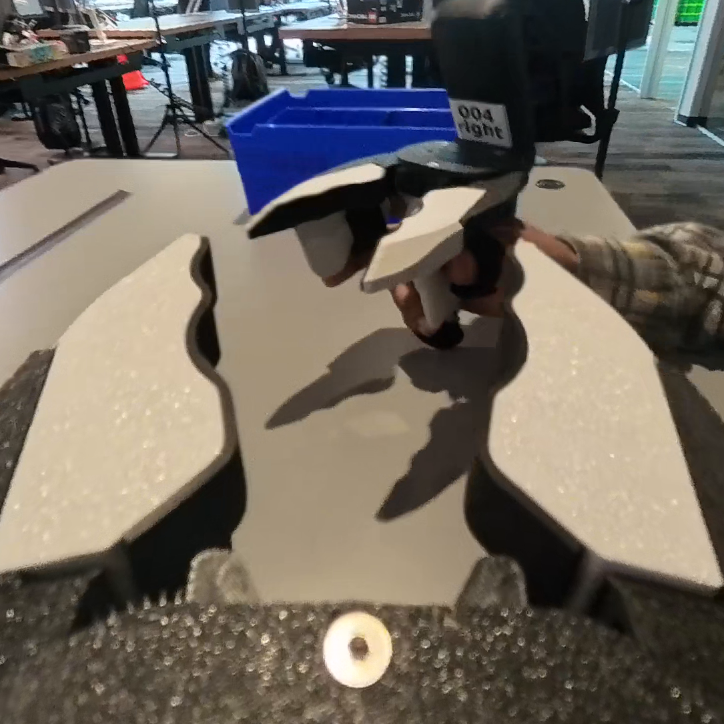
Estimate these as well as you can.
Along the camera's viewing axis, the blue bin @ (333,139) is 48.7 centimetres out.
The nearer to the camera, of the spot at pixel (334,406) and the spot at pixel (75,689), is the spot at pixel (75,689).
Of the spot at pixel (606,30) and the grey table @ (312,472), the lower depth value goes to the grey table @ (312,472).
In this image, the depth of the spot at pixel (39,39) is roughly 253.9 centimetres.
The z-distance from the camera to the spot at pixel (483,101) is 28.6 centimetres.
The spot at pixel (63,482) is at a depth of 7.1 centimetres.
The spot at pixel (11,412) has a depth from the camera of 7.9 centimetres.
